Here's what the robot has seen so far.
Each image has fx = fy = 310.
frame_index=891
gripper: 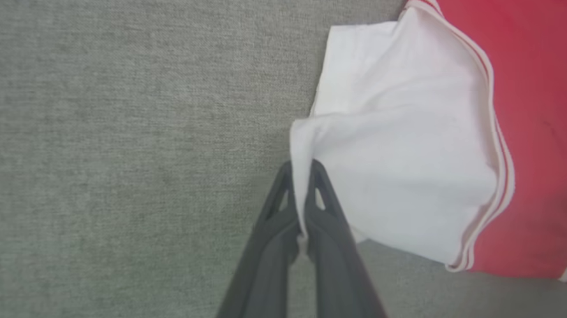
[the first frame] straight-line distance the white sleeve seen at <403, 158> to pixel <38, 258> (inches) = 6.5
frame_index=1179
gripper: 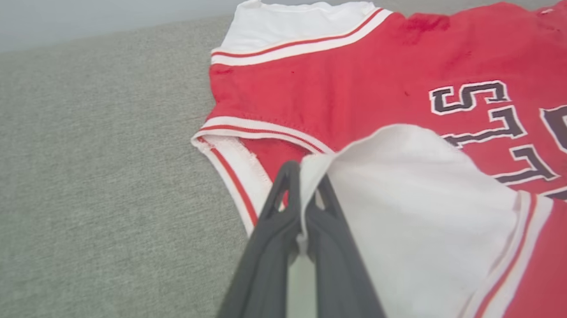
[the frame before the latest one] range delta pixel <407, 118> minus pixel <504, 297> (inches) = -1.1
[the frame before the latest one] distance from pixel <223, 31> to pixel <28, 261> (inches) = 5.0
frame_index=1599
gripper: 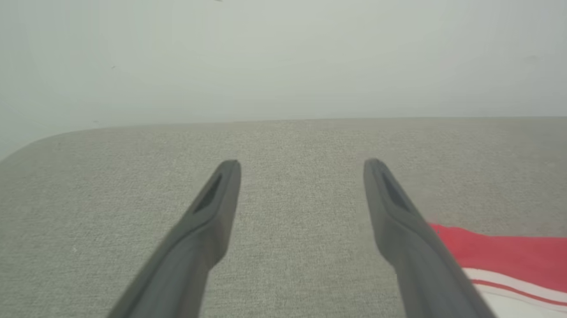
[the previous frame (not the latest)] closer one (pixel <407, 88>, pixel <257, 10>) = pixel <407, 88>
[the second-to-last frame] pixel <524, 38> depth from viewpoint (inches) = 9.4
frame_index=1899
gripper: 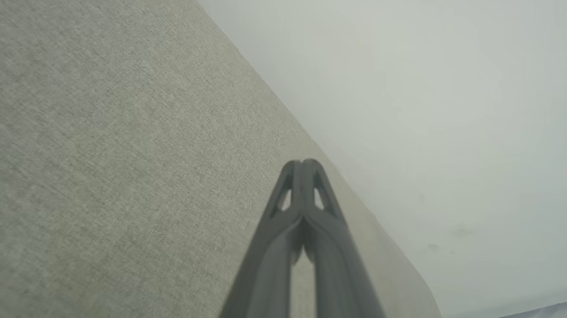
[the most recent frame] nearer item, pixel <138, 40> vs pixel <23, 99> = pixel <23, 99>
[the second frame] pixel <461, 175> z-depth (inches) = 6.1
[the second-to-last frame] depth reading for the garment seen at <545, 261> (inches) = 9.1
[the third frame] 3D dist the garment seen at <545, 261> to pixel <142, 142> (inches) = 18.3
